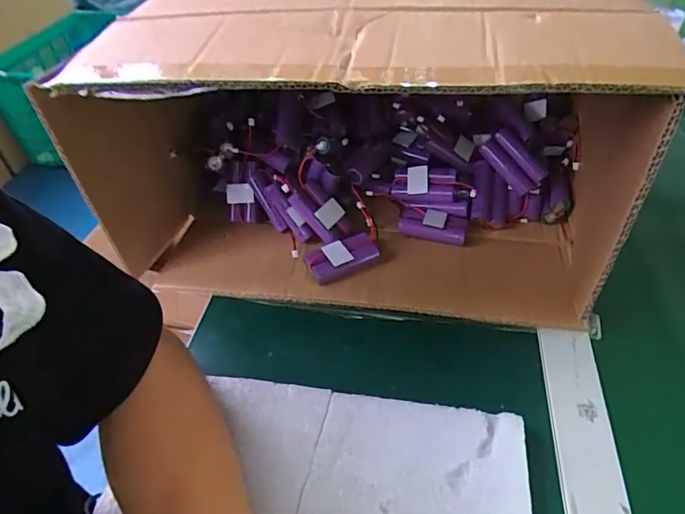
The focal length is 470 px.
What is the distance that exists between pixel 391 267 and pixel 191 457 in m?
0.240

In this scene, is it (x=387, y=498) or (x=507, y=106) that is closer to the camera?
(x=387, y=498)

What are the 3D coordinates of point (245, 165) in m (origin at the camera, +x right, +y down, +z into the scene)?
(-0.103, -0.097, 0.501)

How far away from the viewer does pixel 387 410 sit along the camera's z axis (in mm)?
352

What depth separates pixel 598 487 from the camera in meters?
0.314

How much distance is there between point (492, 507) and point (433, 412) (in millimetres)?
71

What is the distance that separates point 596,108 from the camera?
452 mm

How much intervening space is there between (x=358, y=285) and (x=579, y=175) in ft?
0.848

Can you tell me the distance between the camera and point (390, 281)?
43.8 cm

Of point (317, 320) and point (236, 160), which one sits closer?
point (317, 320)

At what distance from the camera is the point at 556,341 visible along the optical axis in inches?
15.53

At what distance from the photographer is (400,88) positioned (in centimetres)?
28.2

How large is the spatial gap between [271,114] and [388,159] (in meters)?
0.133

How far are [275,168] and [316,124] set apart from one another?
65mm

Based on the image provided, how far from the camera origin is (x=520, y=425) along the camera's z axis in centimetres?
33.5

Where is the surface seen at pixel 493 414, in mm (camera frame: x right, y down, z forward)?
(110, 114, 344)

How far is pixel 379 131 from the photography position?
0.550 meters

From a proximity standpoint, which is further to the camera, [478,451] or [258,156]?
[258,156]

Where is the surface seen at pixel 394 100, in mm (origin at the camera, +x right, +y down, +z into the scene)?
(54, -160, 485)

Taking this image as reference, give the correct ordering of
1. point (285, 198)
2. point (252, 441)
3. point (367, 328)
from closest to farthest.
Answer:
point (252, 441), point (367, 328), point (285, 198)

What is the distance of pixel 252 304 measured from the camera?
0.445m

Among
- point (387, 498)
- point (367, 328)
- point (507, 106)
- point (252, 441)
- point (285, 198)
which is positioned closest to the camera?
point (387, 498)

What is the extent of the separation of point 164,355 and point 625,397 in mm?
426
